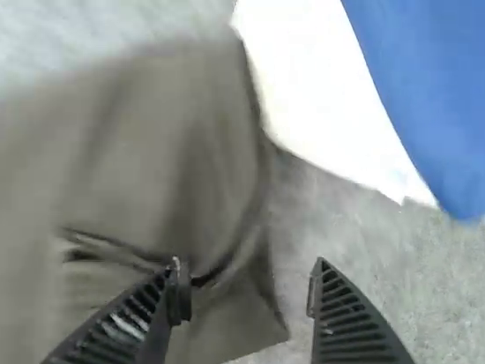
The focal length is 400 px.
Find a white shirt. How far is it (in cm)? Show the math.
Location: (315, 98)
Endpoints: (270, 136), (374, 86)
Apparent size = sqrt((374 - 270)**2 + (136 - 86)**2) = 115 px
Real size ~ 4.8 cm
Depth = focal length * real size / apparent size = 400 * 4.8 / 115 = 16.7 cm
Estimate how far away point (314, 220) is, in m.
0.192
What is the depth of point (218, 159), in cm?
18.4
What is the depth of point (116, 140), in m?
0.178
